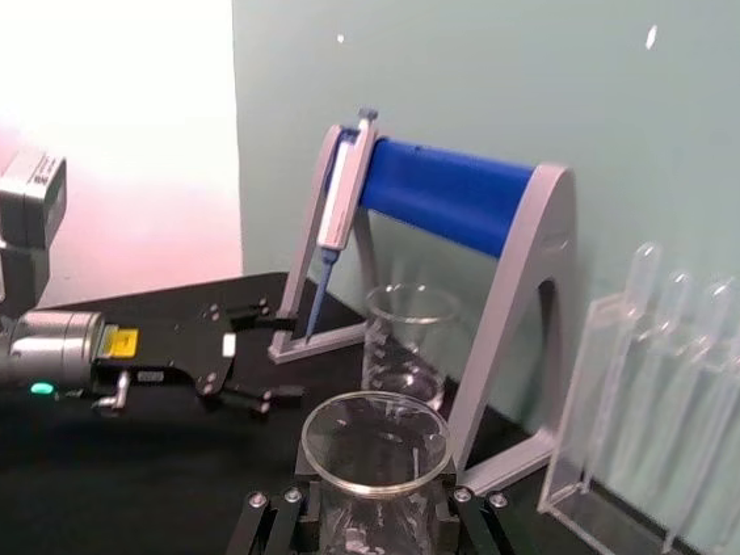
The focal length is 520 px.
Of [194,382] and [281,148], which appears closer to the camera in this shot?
[194,382]

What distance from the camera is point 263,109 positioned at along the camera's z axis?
946mm

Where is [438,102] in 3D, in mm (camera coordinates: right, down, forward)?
(74, -189, 567)

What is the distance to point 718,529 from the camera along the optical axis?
386 millimetres

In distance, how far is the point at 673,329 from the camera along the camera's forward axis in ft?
1.11

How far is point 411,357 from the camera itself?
1.643ft

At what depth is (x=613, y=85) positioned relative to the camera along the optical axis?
1.329ft

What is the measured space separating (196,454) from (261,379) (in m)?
0.14

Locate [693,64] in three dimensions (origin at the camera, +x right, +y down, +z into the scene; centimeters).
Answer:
(21.7, -14.3, 35.7)

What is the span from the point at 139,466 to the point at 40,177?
0.916 feet

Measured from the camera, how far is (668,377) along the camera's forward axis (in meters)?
0.39

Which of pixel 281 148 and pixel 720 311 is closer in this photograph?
pixel 720 311

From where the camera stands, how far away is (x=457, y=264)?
0.59 metres

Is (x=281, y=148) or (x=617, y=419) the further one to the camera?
(x=281, y=148)

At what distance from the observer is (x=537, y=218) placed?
355 mm

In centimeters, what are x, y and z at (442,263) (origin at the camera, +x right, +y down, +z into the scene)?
(8.4, -1.6, 60.4)

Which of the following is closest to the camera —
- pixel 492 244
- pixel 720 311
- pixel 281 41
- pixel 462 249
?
pixel 720 311

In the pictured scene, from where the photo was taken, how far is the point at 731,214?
0.35 m

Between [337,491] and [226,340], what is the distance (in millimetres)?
275

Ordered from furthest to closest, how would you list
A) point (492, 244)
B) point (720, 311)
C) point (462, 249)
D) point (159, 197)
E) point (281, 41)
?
point (159, 197)
point (281, 41)
point (462, 249)
point (492, 244)
point (720, 311)

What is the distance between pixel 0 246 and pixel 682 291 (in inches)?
15.98

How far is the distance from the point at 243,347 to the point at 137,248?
526 millimetres

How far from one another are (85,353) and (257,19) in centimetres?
74.4
